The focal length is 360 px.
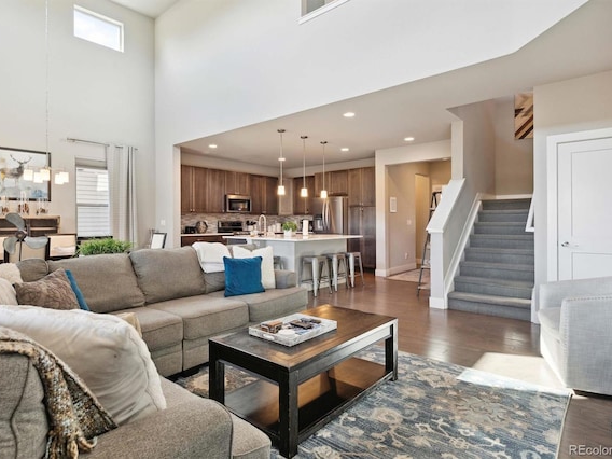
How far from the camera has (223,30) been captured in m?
5.80

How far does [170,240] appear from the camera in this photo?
273 inches

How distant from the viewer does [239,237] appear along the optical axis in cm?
642

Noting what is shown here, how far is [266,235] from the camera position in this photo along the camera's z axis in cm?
650

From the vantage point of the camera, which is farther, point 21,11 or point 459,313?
point 21,11

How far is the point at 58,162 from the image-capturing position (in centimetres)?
597

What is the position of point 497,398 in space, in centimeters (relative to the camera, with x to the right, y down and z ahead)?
(126, 111, 242)

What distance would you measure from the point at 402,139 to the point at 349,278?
2.75m

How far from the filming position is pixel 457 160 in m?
5.65

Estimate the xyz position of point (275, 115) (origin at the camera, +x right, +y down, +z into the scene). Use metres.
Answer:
(-0.44, -1.61, 5.07)

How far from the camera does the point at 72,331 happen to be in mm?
986

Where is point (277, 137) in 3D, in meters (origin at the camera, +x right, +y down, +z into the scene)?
(-0.51, -1.63, 6.32)

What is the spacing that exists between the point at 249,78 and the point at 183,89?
185cm

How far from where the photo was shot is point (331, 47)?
4.44m

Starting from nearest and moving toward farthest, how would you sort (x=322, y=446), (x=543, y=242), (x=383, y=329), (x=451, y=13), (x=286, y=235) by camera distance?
(x=322, y=446)
(x=383, y=329)
(x=451, y=13)
(x=543, y=242)
(x=286, y=235)

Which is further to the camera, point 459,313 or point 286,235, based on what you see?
point 286,235

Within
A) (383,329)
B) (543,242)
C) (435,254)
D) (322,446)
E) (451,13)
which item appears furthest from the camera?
(435,254)

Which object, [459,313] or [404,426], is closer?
[404,426]

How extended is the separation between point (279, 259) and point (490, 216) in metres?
3.75

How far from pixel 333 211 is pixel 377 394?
6.44 metres

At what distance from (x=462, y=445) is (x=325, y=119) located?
4.32 m

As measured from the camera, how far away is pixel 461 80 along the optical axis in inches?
152

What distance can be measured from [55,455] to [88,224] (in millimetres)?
6544
